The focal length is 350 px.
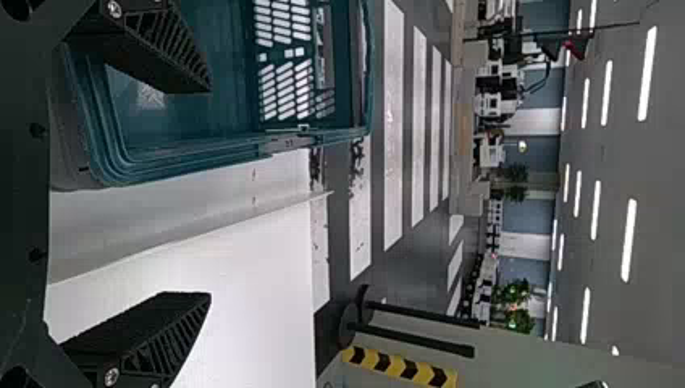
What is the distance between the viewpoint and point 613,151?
6.32m

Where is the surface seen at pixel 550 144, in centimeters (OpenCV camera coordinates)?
(744.6, -171.5, 1250.1)

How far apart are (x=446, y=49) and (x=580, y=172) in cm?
594.7

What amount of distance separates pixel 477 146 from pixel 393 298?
20.105 feet

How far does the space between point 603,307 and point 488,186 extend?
3.15 metres

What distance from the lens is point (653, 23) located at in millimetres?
4812

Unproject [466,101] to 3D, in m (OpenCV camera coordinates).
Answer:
(2.444, -1.812, 6.924)

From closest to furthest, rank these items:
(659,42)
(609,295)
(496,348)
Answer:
(496,348), (659,42), (609,295)

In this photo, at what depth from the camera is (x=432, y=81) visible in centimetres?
463.4

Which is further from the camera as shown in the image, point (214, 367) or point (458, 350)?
point (458, 350)

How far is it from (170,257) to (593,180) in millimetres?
9227

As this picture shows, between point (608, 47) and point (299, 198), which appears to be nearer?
point (299, 198)

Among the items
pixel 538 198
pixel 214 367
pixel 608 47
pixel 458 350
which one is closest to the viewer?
pixel 214 367

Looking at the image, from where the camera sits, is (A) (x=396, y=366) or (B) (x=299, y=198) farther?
(A) (x=396, y=366)

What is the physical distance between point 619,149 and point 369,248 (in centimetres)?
553.7

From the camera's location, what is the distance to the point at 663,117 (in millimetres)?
4317

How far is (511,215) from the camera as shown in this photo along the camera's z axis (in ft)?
43.76

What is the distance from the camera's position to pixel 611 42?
6.83 m

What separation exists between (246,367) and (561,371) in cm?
266.9

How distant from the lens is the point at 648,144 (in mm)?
4686

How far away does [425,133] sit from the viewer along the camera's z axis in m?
4.49

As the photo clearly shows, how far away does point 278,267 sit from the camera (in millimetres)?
520

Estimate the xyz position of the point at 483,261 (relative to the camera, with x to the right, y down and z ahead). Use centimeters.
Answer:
(485.0, 236.3, 1200.8)
